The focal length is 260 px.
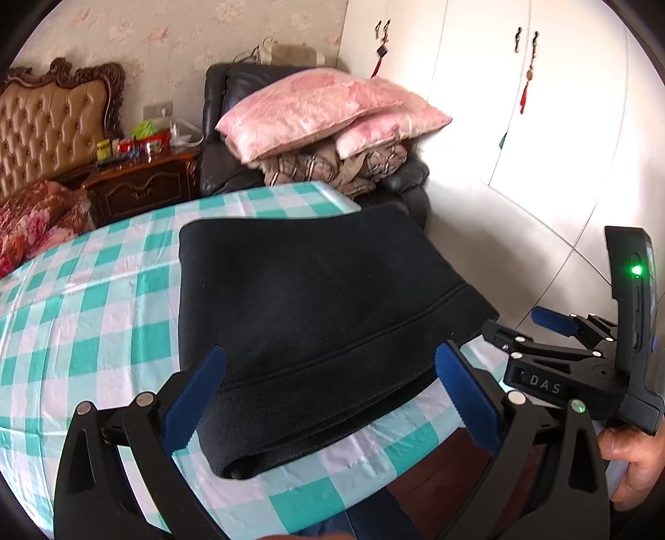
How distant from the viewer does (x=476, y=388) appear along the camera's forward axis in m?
0.071

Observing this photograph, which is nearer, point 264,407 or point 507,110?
point 264,407

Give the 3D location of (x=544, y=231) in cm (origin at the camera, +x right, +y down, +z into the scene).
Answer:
(74.1, -14.5, 65.9)

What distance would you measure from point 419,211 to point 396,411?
94.5 centimetres

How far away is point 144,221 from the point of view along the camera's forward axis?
0.431 m

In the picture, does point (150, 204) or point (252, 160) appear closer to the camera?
point (252, 160)

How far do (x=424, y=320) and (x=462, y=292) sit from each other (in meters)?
0.062

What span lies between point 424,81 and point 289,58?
2.240 ft

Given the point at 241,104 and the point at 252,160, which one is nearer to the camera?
the point at 252,160

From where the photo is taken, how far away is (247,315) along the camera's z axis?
230 mm

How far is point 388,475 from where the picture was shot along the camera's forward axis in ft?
0.585

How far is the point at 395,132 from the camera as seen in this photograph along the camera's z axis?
830 mm

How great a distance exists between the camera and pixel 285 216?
489 mm

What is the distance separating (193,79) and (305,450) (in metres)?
1.617

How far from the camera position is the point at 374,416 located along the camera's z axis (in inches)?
7.97

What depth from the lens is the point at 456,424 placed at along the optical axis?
0.220 metres

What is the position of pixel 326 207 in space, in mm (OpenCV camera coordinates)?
(-11, -139, 532)

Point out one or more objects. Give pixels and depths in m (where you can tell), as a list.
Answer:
- teal-and-white checked tablecloth (83, 332)
- black fleece pants (316, 315): 0.228 m
- bedside cabinet (141, 182): 0.826 m
